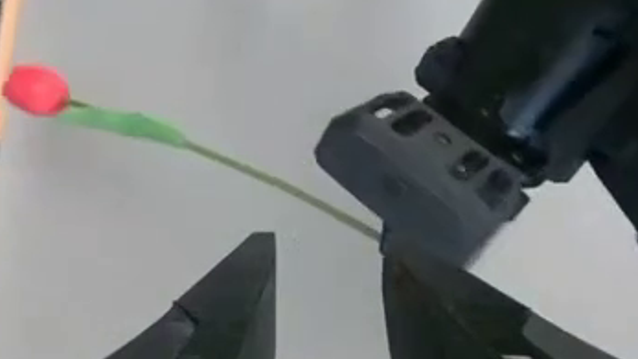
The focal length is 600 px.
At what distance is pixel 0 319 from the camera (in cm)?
40.6

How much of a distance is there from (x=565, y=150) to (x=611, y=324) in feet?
0.952

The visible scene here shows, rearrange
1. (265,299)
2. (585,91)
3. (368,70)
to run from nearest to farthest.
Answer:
(265,299) → (585,91) → (368,70)

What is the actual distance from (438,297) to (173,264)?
0.370 meters

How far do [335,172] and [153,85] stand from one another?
0.342m

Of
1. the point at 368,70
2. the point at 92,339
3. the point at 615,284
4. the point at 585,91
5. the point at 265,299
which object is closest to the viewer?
the point at 265,299

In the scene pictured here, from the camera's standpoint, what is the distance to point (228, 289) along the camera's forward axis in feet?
0.259

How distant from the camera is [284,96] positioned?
47.8cm

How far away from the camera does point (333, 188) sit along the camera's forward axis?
0.455 m

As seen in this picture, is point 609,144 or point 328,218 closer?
point 609,144

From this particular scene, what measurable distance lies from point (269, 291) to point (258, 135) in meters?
0.388

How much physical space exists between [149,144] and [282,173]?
10.6cm

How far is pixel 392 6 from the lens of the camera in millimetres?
512

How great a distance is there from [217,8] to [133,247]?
215 mm

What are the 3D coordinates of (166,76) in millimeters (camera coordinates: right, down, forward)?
(-126, -84, 477)

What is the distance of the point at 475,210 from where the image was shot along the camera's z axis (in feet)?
0.530

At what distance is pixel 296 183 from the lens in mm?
454

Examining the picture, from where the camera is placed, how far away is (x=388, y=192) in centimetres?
16.4

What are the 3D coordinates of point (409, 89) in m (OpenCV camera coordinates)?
(0.072, -0.073, 0.486)

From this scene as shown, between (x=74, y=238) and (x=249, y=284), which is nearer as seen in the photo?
(x=249, y=284)

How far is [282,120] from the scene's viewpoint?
471mm

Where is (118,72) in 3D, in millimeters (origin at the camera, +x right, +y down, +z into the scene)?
(-166, -88, 475)

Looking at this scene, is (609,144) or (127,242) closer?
(609,144)
